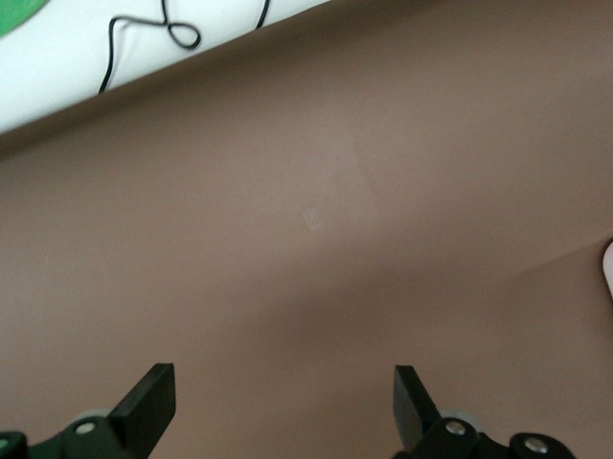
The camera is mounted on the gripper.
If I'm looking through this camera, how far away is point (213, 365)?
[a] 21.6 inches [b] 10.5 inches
a
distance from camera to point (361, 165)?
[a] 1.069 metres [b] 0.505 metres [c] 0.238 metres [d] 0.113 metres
b
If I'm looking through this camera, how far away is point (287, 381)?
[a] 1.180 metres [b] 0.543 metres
b
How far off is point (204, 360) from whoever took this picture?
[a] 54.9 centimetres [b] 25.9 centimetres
a
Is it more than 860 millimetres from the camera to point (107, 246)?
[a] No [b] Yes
a
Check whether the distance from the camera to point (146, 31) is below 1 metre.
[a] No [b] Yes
b
